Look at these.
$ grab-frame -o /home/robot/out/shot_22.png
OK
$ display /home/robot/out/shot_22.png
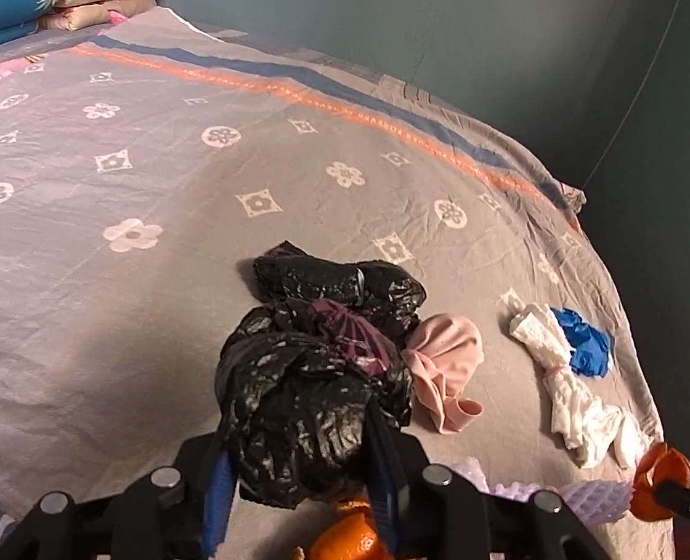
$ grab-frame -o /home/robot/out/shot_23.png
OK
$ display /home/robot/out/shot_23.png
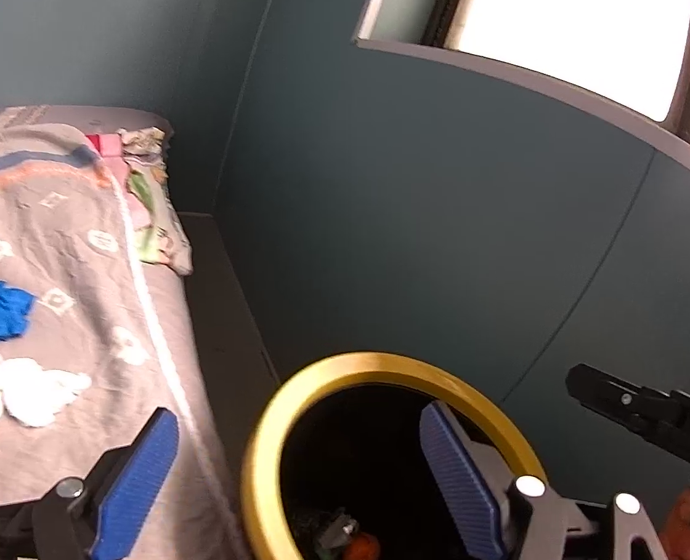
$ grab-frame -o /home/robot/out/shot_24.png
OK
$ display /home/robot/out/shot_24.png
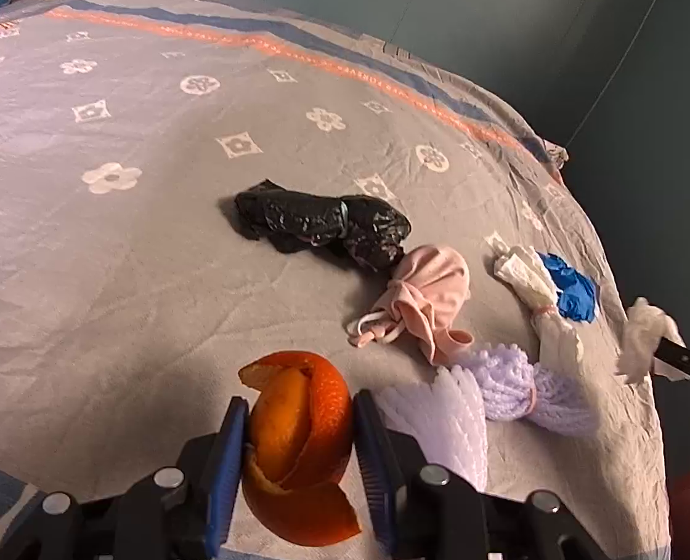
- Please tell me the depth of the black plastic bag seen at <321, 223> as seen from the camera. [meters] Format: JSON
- {"estimate_m": 0.254}
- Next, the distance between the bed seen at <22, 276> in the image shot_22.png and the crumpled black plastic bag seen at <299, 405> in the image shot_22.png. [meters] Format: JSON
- {"estimate_m": 0.238}
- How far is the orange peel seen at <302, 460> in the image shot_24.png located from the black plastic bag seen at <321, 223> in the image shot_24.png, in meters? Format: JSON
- {"estimate_m": 0.178}
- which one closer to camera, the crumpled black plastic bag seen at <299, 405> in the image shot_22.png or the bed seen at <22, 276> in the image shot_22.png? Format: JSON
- {"estimate": "crumpled black plastic bag"}
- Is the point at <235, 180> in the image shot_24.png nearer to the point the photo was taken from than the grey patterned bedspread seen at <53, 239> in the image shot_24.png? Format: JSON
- {"estimate": false}
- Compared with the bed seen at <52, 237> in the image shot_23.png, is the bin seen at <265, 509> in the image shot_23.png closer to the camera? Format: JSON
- {"estimate": true}
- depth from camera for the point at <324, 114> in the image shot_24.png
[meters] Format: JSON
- {"estimate_m": 0.421}
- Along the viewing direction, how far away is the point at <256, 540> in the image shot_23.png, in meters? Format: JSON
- {"estimate_m": 0.173}
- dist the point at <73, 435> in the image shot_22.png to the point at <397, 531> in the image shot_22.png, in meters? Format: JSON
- {"estimate_m": 0.171}
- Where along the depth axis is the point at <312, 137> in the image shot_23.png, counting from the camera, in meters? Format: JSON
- {"estimate_m": 0.909}
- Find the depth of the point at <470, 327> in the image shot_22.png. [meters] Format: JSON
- {"estimate_m": 0.254}
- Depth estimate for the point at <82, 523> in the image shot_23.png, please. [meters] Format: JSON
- {"estimate_m": 0.055}
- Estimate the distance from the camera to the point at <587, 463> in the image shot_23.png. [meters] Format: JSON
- {"estimate_m": 0.334}
